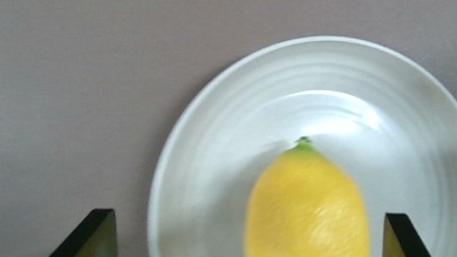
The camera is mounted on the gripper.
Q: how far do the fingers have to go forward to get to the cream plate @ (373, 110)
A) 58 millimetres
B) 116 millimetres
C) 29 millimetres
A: B
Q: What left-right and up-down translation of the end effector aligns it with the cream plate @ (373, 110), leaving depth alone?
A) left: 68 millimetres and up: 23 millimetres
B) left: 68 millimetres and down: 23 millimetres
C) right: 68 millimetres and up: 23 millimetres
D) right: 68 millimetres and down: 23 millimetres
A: C
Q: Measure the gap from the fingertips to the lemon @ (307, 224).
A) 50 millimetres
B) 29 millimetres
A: A
